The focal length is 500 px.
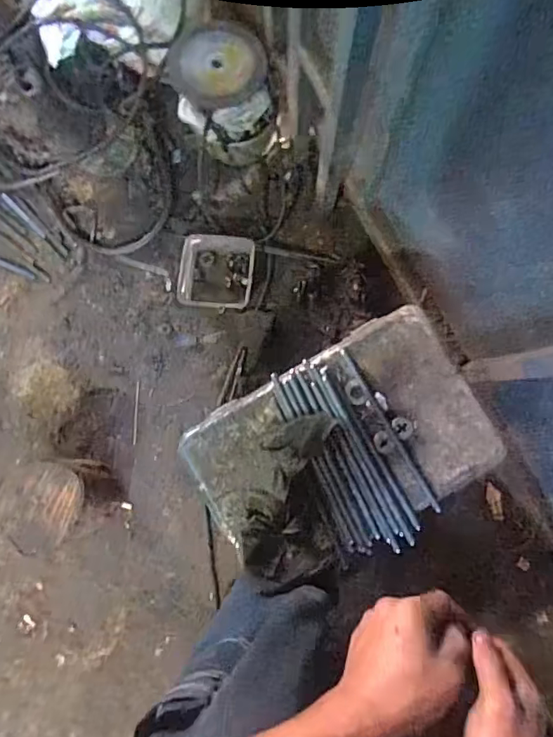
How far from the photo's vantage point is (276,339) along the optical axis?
4.123 feet

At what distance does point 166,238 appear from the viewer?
4.133 ft

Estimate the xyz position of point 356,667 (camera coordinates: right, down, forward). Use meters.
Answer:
(0.062, 0.231, 0.387)

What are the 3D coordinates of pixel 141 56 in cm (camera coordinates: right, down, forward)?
(-30.7, -70.9, 113.8)

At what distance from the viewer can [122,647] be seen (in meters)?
1.231

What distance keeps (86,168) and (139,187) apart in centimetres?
13.2

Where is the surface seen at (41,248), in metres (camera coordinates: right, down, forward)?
(-0.595, -0.303, 1.267)

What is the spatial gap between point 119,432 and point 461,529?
2.901 ft

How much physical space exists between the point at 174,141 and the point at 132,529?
3.228 ft

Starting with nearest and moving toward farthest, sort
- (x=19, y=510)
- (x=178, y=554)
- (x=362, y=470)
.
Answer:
1. (x=362, y=470)
2. (x=19, y=510)
3. (x=178, y=554)

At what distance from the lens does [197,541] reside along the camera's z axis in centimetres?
123.1

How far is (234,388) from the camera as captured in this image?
125.0 cm

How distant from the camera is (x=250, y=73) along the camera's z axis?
43.32 inches

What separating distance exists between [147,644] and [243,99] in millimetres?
1304

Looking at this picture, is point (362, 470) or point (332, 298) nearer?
point (362, 470)

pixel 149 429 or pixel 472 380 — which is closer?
pixel 472 380

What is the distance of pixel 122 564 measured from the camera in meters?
1.231

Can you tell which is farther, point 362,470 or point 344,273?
point 344,273

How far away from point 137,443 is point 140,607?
15.68 inches

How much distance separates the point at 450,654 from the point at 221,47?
3.940 ft

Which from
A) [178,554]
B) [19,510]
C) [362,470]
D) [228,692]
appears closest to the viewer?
[228,692]

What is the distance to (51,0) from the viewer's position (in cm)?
107.6

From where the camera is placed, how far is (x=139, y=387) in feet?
4.154
